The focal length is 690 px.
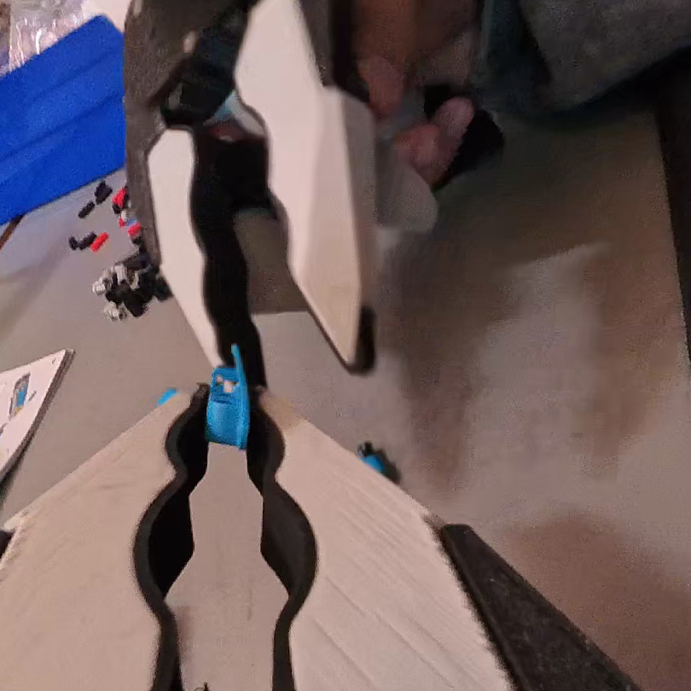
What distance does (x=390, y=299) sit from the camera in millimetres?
292

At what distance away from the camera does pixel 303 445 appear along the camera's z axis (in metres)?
0.112

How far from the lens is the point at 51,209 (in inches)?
23.67

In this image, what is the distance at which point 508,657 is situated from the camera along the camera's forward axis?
7.5 cm

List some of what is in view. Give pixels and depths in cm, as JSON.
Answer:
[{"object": "blue beam", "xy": [228, 409], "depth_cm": 12.2}]

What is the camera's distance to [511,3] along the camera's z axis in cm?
29.0

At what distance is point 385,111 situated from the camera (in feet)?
0.808
